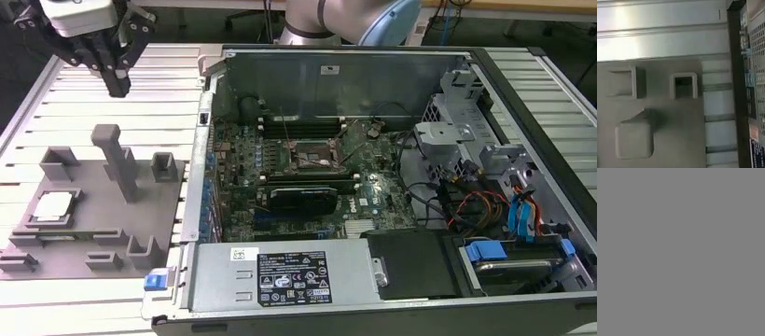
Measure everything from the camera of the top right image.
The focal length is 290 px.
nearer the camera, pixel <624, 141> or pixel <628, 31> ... pixel <624, 141>
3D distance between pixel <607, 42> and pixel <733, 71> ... 0.166 metres
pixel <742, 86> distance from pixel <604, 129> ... 0.182 metres
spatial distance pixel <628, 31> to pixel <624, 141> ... 0.186 metres
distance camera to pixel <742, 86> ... 0.359 metres
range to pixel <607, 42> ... 0.374 metres
